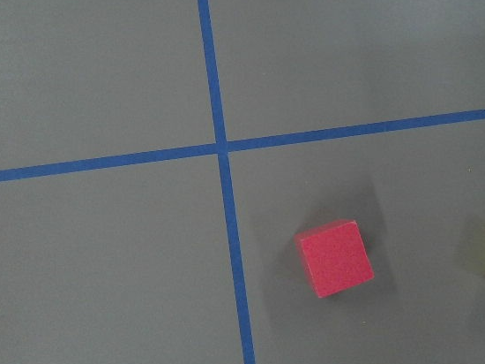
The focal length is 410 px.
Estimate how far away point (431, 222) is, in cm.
39.6
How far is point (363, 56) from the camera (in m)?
0.407
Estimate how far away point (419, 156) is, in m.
0.402
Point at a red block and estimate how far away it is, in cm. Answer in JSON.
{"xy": [332, 250], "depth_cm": 33.5}
